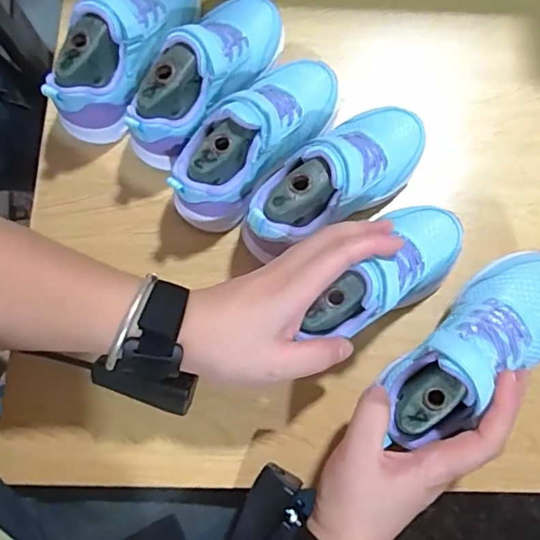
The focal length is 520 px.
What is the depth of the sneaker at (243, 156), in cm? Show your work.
Edges: (323, 62), (181, 217)
True size across the view ≈ 16.7 cm
Size in pixels = √((323 - 181)² + (217 - 62)²) = 210 px
Depth = focal length · true size / size in pixels = 520 · 16.7 / 210 = 41.4 cm
